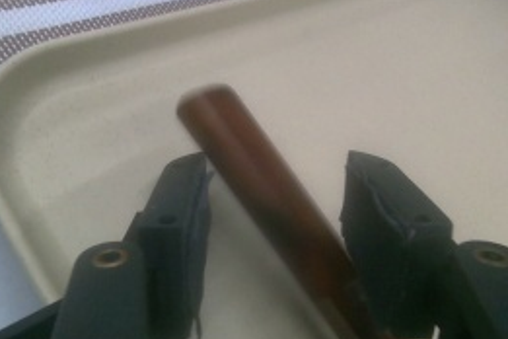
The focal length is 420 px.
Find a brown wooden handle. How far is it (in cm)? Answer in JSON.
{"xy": [230, 137], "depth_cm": 9.4}
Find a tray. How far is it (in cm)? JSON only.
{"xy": [431, 63], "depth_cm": 20.7}
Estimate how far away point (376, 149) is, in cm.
16.1
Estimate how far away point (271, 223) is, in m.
0.095
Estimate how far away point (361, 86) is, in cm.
17.8
